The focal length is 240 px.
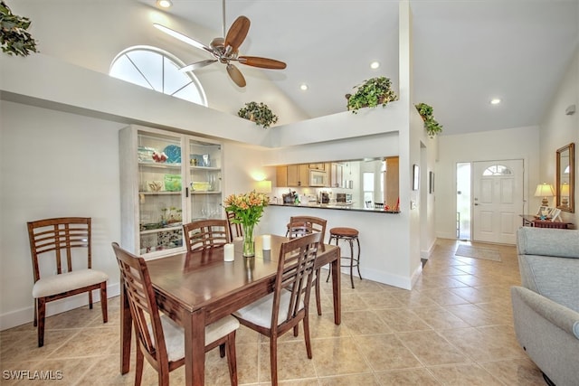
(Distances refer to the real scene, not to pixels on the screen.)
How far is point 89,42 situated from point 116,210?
6.59 feet

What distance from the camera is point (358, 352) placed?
1.98 m

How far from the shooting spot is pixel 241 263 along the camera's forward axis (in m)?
1.88

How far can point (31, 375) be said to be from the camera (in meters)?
1.74

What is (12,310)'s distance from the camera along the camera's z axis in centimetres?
233

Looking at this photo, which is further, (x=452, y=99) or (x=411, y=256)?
(x=452, y=99)

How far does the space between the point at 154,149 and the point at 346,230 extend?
9.65 feet

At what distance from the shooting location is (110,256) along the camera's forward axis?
9.89 feet

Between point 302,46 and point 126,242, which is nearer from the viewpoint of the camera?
point 126,242

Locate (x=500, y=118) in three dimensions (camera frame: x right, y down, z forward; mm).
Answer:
(4518, -1587, 5043)

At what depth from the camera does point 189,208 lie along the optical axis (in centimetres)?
350

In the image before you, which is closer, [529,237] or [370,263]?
[529,237]

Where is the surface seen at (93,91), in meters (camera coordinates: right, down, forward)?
(-2.06, -1.06, 2.47)

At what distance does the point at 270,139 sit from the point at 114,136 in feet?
8.30

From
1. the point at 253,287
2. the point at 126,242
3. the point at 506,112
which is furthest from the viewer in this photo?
the point at 506,112

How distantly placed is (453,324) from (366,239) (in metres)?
1.45

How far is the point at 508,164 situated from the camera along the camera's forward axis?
540 centimetres

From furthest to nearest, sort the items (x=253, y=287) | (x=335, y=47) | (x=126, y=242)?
1. (x=335, y=47)
2. (x=126, y=242)
3. (x=253, y=287)

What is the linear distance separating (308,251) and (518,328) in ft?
5.58

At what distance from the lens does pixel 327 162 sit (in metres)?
4.24

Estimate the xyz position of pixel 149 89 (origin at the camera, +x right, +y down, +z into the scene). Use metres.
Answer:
(-1.74, -1.28, 2.93)

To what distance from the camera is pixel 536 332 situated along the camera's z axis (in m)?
1.55

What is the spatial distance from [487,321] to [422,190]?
239 cm
